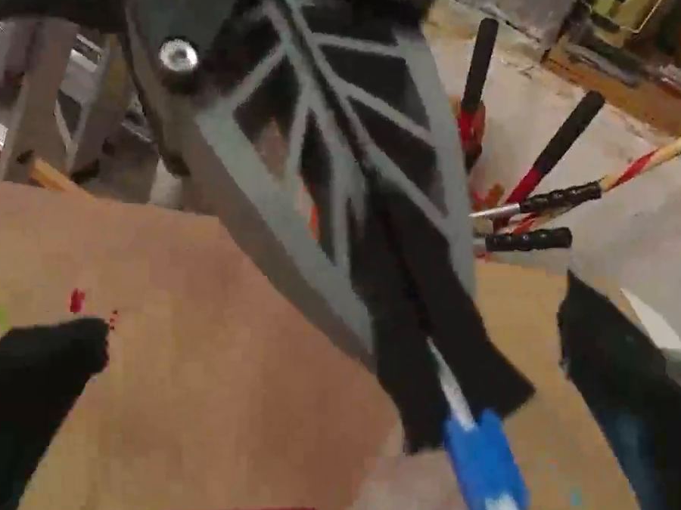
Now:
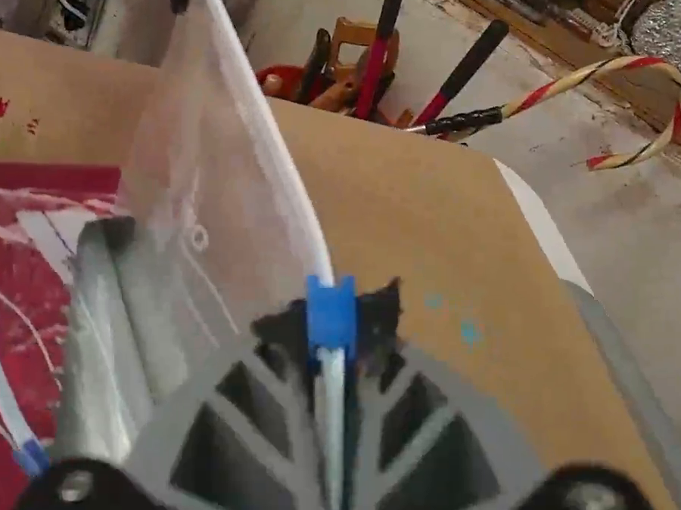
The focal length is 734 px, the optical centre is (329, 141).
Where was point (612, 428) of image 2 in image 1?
out of view
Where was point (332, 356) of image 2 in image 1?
out of view
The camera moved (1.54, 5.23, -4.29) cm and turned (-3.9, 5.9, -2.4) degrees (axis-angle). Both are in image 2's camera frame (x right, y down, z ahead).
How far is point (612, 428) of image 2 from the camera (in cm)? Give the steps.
Match in image 1: out of view, so can't triangulate
Depth ≈ 33.8 cm
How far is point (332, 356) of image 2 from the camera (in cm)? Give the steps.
Match in image 1: out of view, so can't triangulate
Depth ≈ 11.1 cm
